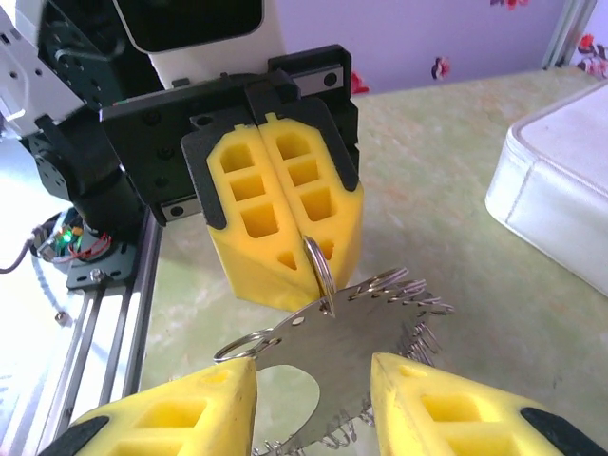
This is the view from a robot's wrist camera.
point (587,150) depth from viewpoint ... 0.339 m
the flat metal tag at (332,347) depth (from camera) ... 0.117 m
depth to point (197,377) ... 0.079 m
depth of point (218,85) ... 0.137 m
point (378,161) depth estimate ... 0.503 m
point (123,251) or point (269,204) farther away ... point (123,251)
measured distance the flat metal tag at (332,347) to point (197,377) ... 0.050 m
